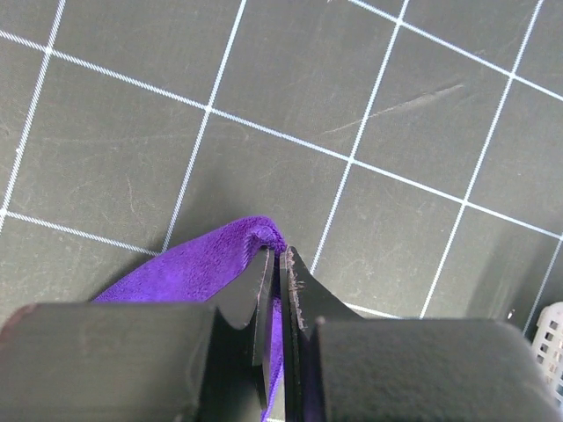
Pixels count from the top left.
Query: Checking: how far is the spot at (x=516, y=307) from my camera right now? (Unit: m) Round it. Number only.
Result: 0.30
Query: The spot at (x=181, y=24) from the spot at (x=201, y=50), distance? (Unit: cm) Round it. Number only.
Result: 2
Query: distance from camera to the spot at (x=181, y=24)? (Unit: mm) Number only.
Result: 226
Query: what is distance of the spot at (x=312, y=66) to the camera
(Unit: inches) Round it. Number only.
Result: 10
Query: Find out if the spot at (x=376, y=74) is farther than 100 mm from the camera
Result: yes
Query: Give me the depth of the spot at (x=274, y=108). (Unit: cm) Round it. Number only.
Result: 24
